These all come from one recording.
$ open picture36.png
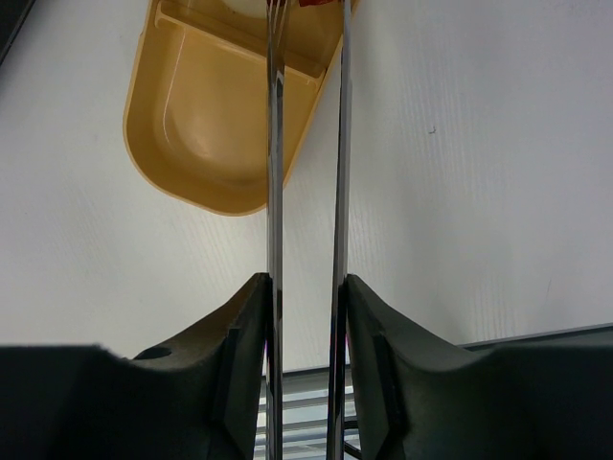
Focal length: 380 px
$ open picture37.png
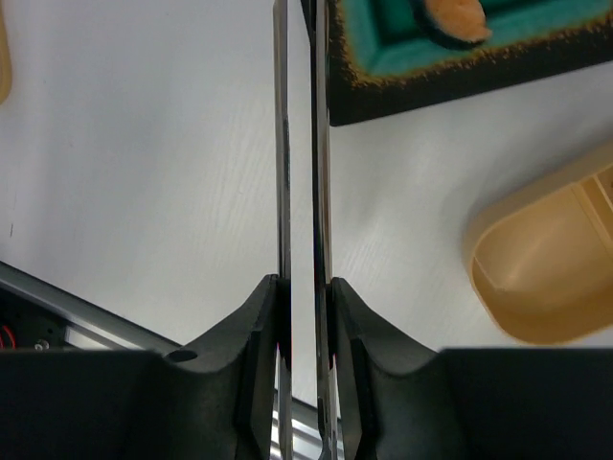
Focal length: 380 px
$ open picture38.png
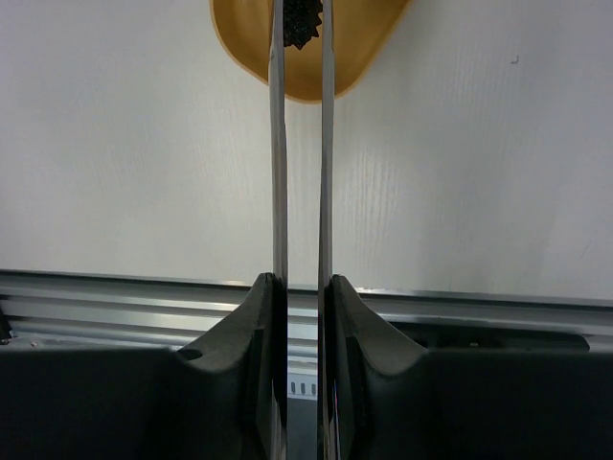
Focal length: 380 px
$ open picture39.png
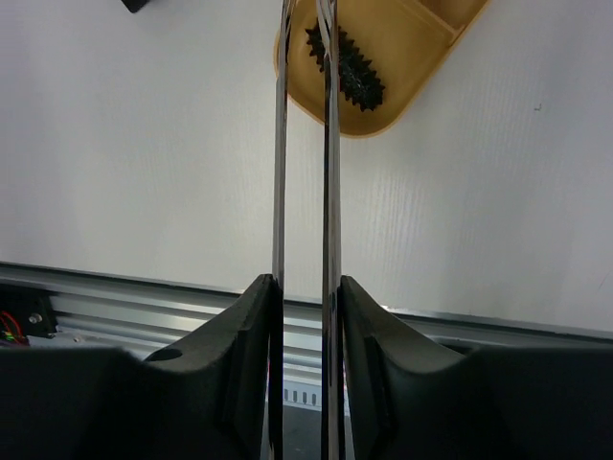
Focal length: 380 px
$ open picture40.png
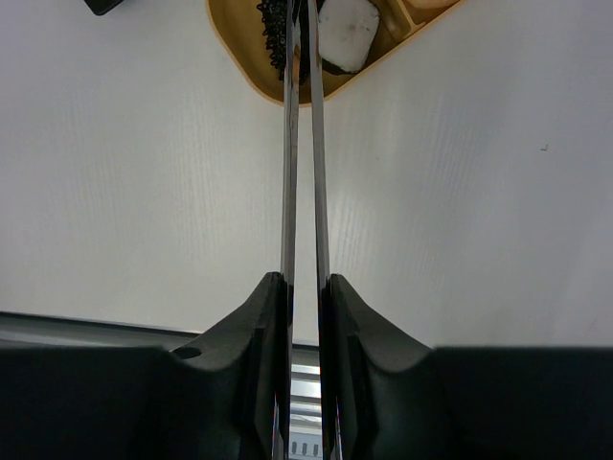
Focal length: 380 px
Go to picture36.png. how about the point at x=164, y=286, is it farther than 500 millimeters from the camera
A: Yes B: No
B
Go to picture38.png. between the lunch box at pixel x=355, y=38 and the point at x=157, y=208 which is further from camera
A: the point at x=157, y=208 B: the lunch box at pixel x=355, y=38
A
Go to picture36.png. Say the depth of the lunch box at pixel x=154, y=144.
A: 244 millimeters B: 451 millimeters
A
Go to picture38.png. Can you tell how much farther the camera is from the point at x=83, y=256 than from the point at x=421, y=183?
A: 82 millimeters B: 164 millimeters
A
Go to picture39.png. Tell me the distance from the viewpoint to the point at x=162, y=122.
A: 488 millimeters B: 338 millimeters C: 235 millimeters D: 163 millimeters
B
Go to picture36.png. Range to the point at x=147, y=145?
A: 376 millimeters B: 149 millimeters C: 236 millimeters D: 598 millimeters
C
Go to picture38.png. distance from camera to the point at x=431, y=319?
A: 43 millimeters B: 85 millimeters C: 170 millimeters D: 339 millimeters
D
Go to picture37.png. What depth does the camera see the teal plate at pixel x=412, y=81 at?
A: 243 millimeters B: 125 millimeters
A
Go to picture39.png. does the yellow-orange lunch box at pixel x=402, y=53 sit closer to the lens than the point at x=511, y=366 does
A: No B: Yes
A
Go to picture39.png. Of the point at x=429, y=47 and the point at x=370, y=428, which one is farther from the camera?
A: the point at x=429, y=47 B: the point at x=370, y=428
A
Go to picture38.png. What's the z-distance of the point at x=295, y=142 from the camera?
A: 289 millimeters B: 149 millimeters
A
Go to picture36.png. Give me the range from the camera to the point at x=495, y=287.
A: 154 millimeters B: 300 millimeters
B
